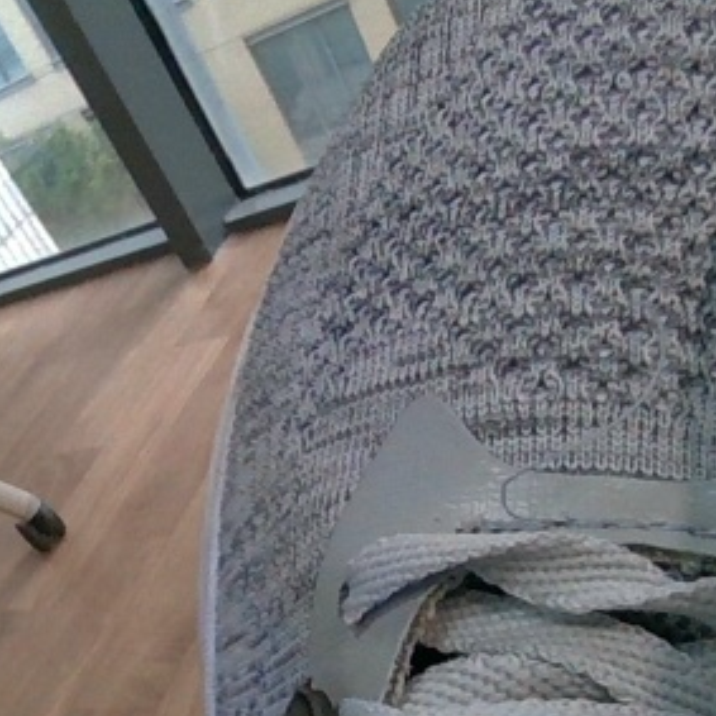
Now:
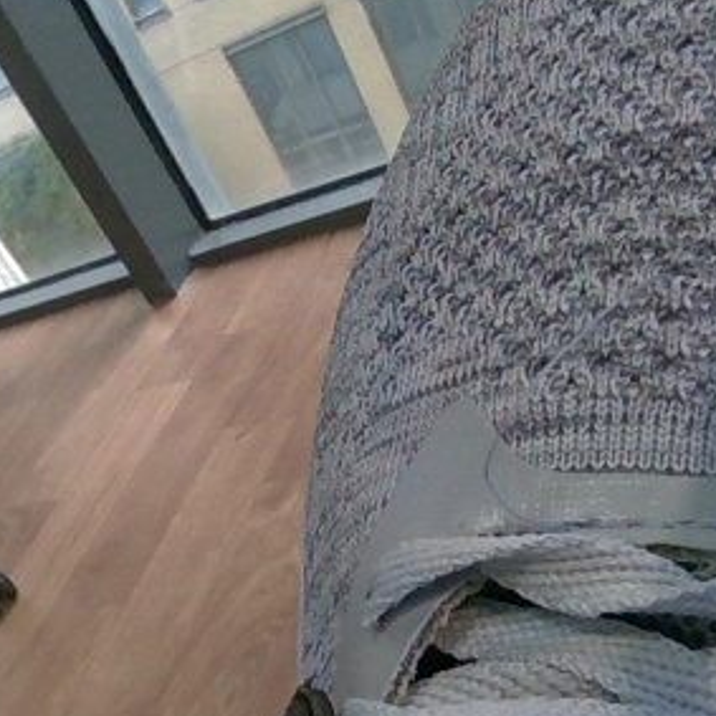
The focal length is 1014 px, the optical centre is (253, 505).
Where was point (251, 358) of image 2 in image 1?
hidden
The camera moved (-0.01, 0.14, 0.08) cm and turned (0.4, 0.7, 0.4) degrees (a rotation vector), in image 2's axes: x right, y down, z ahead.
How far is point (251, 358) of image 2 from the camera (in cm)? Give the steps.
In image 1: hidden, so can't triangulate
Estimated depth ≈ 140.6 cm
